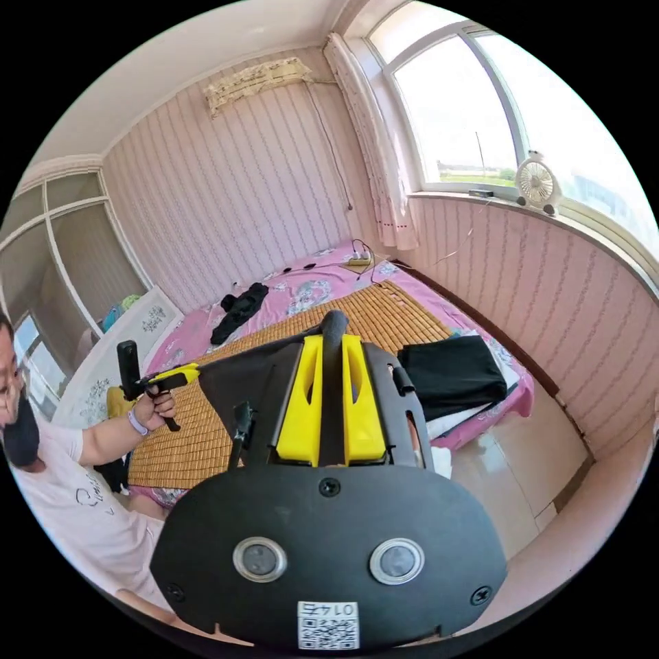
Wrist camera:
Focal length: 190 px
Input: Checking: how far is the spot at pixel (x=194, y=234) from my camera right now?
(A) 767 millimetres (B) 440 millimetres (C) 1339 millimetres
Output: (C)
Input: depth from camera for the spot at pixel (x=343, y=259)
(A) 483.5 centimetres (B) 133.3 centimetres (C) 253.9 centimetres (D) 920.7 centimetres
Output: (B)
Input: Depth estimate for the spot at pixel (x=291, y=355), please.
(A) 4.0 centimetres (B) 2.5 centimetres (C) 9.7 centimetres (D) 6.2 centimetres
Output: (C)
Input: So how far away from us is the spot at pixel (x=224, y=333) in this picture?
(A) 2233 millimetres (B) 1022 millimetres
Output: (B)
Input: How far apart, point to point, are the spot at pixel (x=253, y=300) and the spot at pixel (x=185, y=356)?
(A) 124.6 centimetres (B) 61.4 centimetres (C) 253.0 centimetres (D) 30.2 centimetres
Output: (B)
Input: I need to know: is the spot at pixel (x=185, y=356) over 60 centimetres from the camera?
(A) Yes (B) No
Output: (A)
